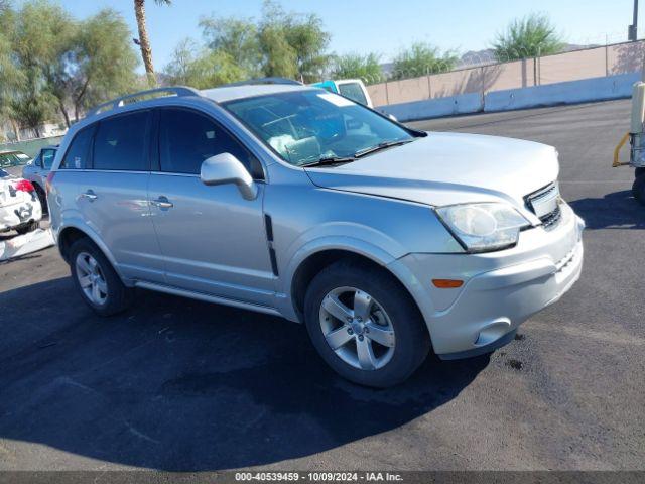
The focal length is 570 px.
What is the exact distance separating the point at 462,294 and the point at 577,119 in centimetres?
1684

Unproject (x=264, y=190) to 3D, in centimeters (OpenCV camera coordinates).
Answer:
(-38, -34, 367)

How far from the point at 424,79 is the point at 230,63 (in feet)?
50.2

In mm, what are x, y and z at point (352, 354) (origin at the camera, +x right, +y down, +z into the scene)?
(189, 713, 3588)

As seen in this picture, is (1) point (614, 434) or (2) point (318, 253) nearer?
(1) point (614, 434)

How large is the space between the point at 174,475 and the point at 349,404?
1052 millimetres

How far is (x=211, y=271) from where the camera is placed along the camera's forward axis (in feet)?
13.7

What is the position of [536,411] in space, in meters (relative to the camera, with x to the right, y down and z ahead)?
(1.18, 0.93, 3.10)

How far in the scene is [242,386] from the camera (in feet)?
12.4

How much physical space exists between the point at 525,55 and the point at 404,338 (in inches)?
2131

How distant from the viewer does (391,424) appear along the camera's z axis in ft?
10.4

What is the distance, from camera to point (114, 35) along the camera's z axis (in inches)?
1489

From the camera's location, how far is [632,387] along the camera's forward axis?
10.5ft

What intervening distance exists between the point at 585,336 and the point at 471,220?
1.53 metres

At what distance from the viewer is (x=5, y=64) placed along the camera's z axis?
3459 cm

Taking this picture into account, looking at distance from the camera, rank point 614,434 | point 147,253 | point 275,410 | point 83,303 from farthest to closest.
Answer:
point 83,303
point 147,253
point 275,410
point 614,434

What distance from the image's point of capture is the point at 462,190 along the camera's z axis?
3105 millimetres

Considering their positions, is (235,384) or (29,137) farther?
(29,137)

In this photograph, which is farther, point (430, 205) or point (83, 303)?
point (83, 303)

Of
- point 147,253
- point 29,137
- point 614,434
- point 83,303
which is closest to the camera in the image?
point 614,434

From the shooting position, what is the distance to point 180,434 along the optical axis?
3.32 m

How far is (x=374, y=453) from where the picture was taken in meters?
2.93

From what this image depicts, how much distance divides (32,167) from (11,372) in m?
9.57
